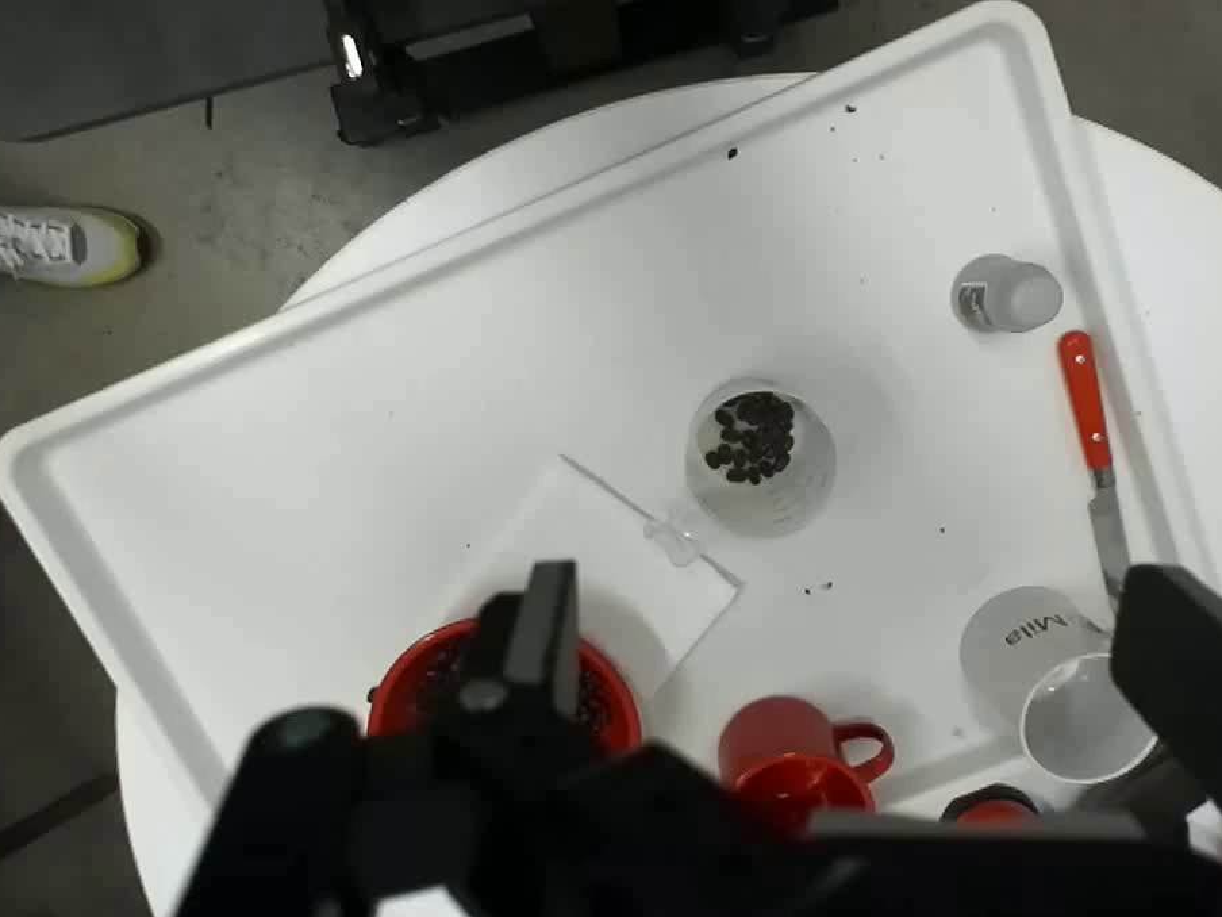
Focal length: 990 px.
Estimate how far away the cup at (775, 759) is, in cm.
63.9
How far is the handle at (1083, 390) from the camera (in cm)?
62.0
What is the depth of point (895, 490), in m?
0.623
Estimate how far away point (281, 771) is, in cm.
10.1
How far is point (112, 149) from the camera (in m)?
1.322
